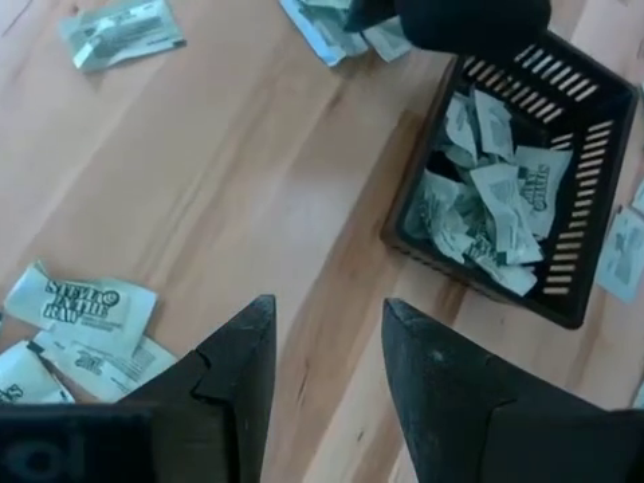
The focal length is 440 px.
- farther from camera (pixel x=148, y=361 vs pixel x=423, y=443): pixel x=148, y=361
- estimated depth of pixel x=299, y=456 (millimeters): 225
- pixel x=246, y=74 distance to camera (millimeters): 253
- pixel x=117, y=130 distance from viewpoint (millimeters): 225
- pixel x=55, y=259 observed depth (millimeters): 205
